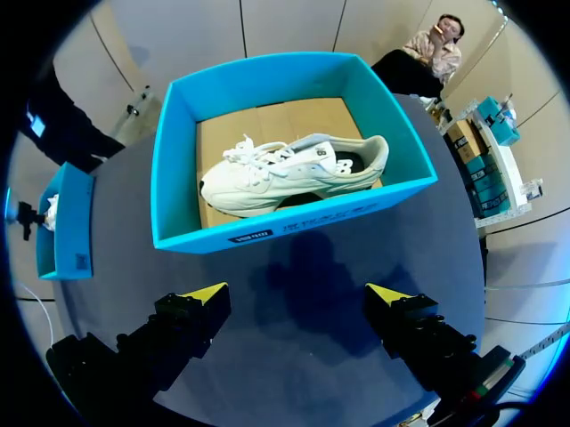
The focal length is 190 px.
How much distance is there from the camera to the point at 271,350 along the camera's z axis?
0.893 feet

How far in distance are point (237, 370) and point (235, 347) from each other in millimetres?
57

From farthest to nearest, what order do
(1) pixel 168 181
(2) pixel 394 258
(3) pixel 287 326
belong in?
1. (2) pixel 394 258
2. (3) pixel 287 326
3. (1) pixel 168 181

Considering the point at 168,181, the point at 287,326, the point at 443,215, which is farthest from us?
the point at 443,215

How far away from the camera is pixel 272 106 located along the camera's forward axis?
1.201 feet

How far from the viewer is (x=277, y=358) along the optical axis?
0.882 ft

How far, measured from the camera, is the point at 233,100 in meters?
0.324

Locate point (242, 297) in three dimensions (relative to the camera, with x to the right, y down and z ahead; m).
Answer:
(-0.093, 0.134, 0.290)

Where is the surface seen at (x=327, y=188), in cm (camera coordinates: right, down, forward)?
(4.1, -4.2, 25.6)

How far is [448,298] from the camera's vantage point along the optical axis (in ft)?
1.018

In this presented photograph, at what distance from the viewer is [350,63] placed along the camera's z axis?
0.278 m

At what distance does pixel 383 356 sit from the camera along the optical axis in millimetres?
278

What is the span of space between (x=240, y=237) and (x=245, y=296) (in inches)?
5.14

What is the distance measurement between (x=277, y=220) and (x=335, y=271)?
17.6cm

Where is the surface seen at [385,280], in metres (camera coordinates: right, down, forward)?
(0.164, 0.116, 0.312)

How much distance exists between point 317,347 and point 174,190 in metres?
0.348

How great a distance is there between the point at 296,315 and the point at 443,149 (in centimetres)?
57.8

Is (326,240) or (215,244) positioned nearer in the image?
(215,244)

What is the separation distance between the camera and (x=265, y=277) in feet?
0.985

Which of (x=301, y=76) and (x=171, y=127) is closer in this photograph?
(x=171, y=127)

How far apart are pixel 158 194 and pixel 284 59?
309mm

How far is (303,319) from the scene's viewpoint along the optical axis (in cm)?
28.9

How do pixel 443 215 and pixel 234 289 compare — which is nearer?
pixel 234 289
